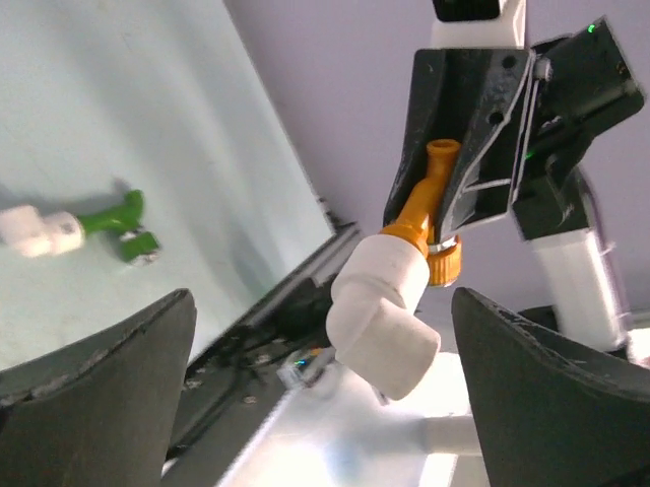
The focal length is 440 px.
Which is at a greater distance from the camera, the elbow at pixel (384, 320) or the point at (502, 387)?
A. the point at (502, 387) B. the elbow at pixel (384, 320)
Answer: B. the elbow at pixel (384, 320)
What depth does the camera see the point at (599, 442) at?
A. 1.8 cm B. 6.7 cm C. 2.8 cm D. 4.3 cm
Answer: B. 6.7 cm
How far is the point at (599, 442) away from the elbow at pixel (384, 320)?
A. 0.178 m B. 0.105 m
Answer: B. 0.105 m
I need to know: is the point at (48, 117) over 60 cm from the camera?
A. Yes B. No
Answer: B. No
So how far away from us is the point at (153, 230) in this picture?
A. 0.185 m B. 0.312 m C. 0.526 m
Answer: C. 0.526 m
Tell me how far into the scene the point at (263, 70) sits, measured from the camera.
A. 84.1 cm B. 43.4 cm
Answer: A. 84.1 cm
